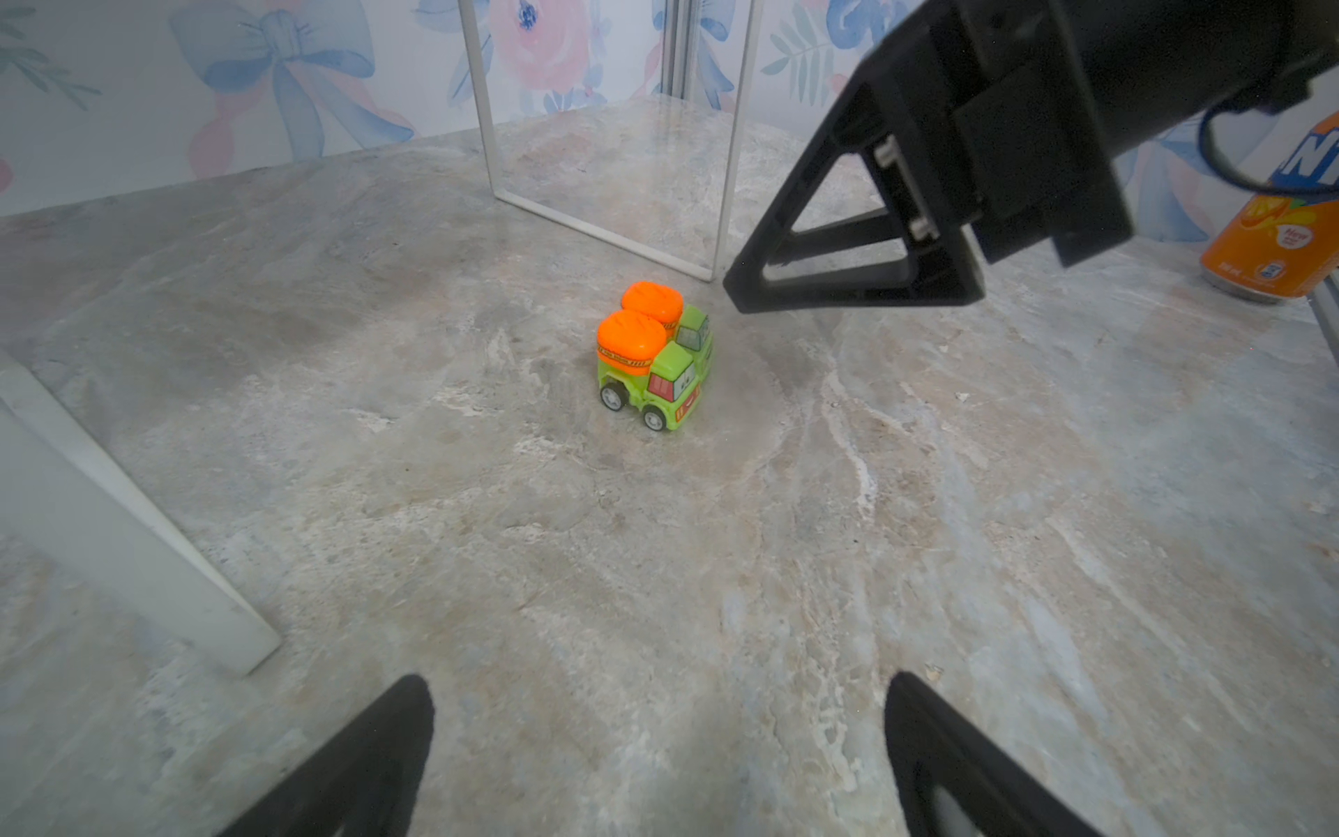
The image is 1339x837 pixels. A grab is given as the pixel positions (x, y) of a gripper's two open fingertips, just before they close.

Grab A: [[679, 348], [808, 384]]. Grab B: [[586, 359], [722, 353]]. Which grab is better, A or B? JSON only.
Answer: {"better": "B", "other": "finger_hits_object"}

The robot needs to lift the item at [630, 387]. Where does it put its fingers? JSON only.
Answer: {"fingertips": [[593, 352], [723, 392]]}

